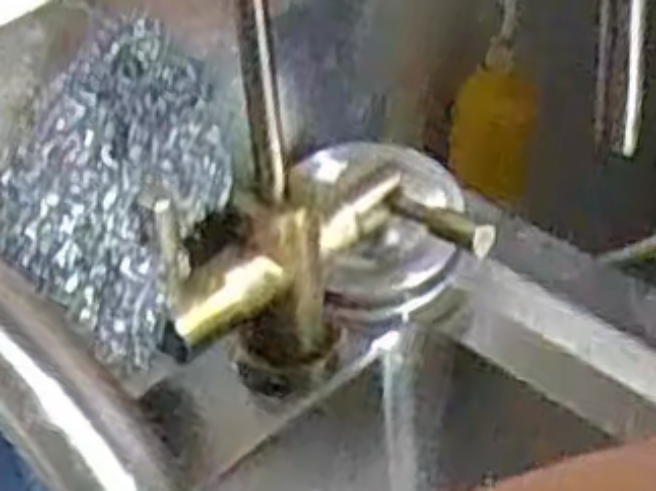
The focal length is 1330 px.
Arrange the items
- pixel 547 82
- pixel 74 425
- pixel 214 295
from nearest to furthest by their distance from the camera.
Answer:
pixel 74 425 < pixel 214 295 < pixel 547 82

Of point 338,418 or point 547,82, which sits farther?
point 547,82

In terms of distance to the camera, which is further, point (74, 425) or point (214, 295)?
point (214, 295)

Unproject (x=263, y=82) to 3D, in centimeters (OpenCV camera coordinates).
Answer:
(-2.3, -5.8, 46.8)

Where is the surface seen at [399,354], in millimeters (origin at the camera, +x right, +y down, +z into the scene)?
(30, 46, 565)

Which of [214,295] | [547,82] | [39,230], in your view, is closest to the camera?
[39,230]

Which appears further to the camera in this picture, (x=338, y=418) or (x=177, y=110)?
(x=338, y=418)

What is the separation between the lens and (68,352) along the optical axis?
20.2 centimetres

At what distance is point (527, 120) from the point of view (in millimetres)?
727

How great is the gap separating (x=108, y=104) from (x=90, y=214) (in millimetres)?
46

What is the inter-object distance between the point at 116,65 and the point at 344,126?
0.499ft

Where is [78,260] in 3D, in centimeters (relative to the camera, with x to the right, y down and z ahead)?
(-8.4, 0.5, 45.3)

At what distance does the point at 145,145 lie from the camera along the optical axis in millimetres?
466

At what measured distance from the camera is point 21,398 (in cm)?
19.8

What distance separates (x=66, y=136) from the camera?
46.6 centimetres

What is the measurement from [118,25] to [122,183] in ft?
0.193

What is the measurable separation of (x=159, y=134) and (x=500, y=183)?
0.339m

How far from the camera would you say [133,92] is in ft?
1.550

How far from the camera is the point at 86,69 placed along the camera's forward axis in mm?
473

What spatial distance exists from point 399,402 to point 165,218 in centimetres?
17.0

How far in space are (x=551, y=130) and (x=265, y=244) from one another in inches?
10.92

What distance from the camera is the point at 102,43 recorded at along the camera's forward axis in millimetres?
472

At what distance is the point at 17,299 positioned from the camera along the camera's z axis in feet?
0.669
